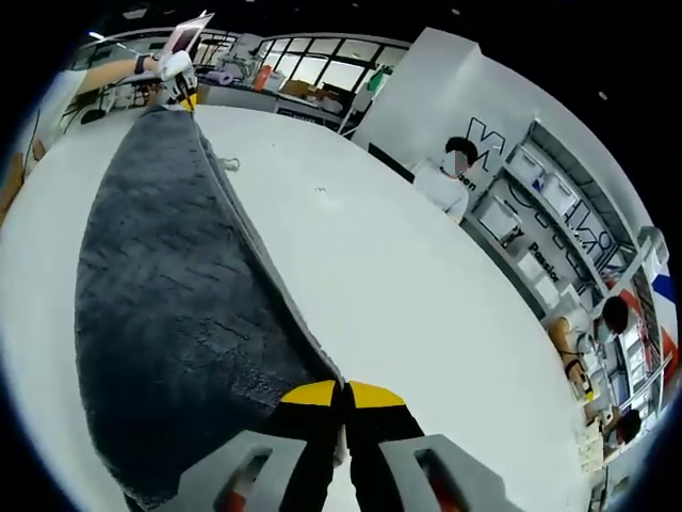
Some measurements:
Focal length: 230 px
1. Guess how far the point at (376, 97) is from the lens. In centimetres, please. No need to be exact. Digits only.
204
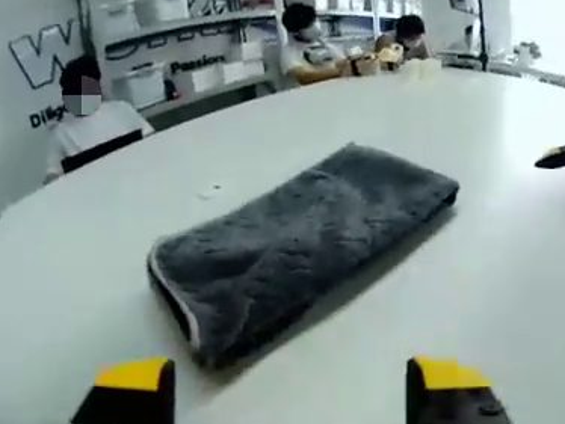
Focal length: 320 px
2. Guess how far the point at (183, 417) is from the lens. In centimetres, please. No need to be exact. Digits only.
20
